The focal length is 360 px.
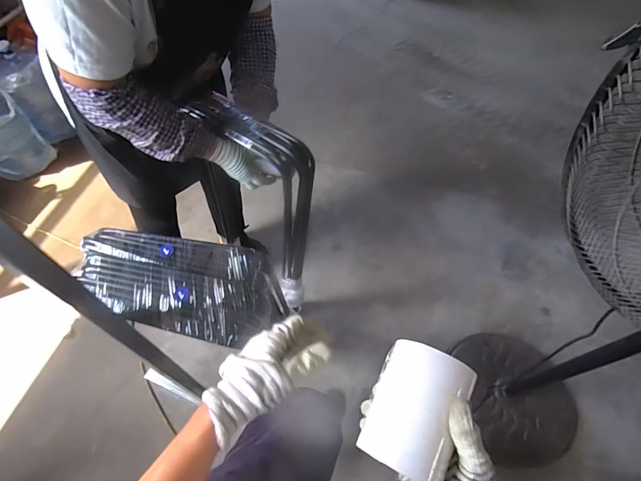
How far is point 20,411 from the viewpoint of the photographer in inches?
47.22

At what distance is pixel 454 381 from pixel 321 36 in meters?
2.404

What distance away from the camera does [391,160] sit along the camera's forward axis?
75.06 inches

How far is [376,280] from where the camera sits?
151.4 cm

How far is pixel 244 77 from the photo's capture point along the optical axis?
786 mm

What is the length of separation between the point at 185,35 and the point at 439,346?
1.326 metres

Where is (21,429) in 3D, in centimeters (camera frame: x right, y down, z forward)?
(-101.6, 64.3, 116.3)

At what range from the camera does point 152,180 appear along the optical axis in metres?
0.986

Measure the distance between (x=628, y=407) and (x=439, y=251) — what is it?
2.616 ft

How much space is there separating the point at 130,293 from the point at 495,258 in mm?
1414

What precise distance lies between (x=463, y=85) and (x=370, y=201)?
3.384ft

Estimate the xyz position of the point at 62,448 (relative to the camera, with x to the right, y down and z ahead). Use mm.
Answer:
(-855, 688, 1144)

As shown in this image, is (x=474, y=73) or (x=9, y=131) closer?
(x=9, y=131)

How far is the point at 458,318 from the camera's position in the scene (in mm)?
1456

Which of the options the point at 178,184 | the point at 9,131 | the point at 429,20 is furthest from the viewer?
the point at 429,20

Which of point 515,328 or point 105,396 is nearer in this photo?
point 105,396

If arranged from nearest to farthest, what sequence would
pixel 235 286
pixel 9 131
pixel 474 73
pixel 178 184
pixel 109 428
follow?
pixel 235 286, pixel 178 184, pixel 109 428, pixel 9 131, pixel 474 73

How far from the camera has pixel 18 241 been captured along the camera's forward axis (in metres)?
0.349

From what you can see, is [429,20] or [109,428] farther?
[429,20]

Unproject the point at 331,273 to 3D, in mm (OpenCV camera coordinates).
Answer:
(44, 138, 1519)

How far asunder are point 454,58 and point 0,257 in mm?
2495

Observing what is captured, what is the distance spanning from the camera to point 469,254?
1.572m

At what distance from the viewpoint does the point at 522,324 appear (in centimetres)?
145.2
